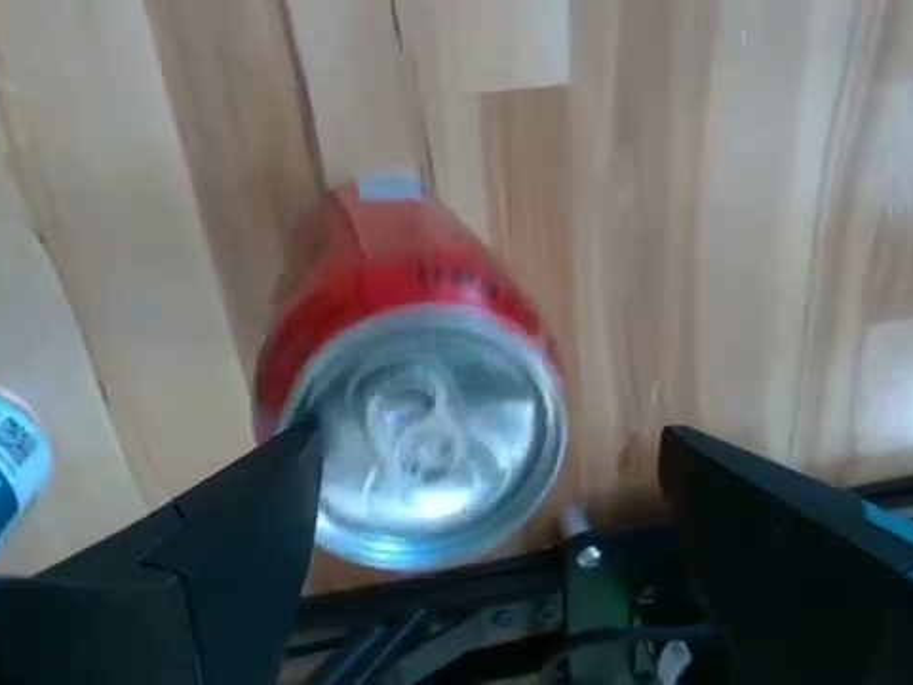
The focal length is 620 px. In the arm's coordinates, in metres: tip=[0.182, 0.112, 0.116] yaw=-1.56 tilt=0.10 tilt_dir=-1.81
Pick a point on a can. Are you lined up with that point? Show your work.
Can: pixel (407, 351)
Spot straight below the gripper: (498, 424)
Gap right in the image ≈ -0.017 m
Gap up in the image ≈ 0.017 m
Image right, in the arm's axes = (cos(yaw), sin(yaw)) = (cos(-1.56), sin(-1.56)) = (0.011, -1.000)
Image up, in the arm's axes = (-sin(yaw), cos(yaw)) = (1.000, 0.011)
Move = gap right × image right + gap up × image up = -0.017 × (0.011, -1.000) + 0.017 × (1.000, 0.011) = (0.017, 0.017) m
Goal = tip + move = (0.182, 0.112) + (0.017, 0.017) = (0.199, 0.129) m
Distance to move = √(0.017² + 0.017²) = 0.024 m
Lined up (within 0.02 m)? 0.024 ≥ 0.02, so no
